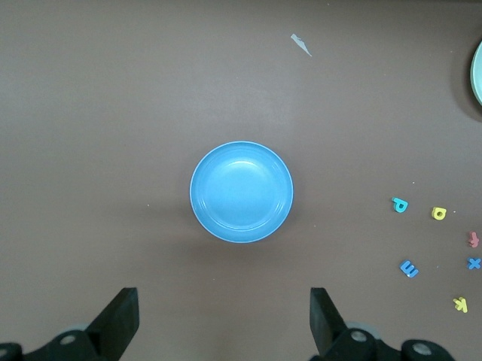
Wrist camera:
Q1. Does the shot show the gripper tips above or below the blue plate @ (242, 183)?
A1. below

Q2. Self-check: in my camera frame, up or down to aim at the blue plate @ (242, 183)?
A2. up

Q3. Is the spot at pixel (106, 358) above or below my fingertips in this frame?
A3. below

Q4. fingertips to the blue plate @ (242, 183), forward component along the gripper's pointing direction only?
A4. 417 millimeters

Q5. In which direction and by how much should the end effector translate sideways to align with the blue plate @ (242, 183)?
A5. right by 7 millimeters

